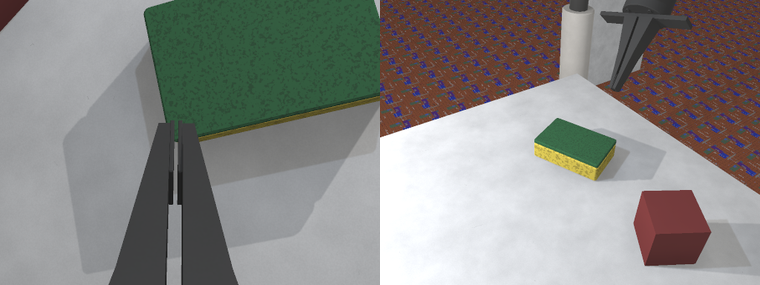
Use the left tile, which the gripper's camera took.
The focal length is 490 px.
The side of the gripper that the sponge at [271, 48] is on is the right.
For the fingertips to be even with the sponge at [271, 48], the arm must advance 0.078 m.
